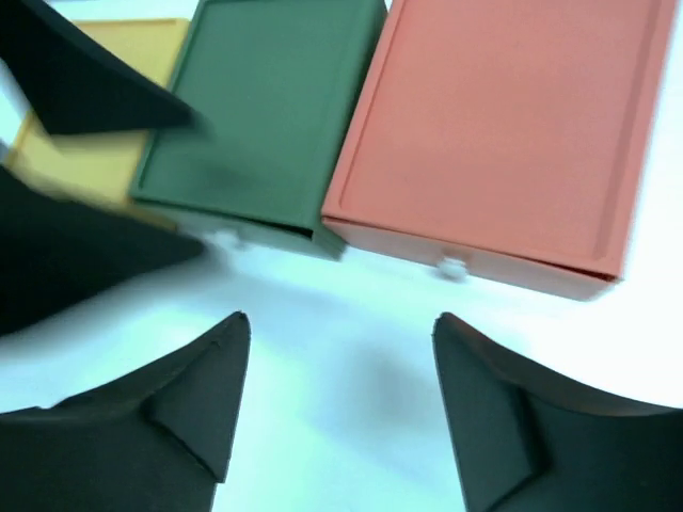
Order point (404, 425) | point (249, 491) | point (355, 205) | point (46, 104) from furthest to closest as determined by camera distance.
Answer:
point (249, 491) > point (404, 425) > point (355, 205) > point (46, 104)

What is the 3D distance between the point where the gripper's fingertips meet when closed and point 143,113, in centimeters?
15.4

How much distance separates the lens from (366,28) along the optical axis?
0.324 m

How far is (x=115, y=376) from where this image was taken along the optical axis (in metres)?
0.411

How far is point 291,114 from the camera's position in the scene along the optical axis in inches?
12.87

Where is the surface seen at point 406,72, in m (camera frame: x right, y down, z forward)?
(0.041, -0.137, 0.301)

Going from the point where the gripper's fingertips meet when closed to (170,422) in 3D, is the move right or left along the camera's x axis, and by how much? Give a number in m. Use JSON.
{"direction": "left", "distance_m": 0.033}

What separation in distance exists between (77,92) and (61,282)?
0.102m

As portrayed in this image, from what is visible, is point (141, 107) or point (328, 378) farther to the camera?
point (328, 378)

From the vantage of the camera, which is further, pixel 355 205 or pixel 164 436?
pixel 355 205

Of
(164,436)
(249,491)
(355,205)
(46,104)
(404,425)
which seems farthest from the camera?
(249,491)

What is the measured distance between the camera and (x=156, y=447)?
7.8 cm

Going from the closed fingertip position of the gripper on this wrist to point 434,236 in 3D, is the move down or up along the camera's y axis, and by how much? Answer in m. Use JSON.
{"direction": "up", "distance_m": 0.037}

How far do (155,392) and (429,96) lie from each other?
269mm

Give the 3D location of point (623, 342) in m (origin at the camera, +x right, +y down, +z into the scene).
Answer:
(0.185, 0.055, 0.280)

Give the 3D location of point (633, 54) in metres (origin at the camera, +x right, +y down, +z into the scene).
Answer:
(0.172, -0.125, 0.251)

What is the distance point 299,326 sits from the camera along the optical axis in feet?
1.181

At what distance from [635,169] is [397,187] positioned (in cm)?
13.7

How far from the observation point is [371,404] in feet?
1.062

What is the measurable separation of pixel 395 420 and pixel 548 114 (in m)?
0.236

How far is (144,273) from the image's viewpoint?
164mm

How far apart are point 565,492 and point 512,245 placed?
19.7 cm

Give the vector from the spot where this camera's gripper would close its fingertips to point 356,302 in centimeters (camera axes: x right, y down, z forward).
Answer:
(0.9, 1.3, 20.0)

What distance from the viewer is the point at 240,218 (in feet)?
1.087

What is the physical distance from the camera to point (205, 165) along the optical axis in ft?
1.125

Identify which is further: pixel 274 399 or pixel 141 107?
pixel 274 399

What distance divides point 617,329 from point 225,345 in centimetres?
27.2
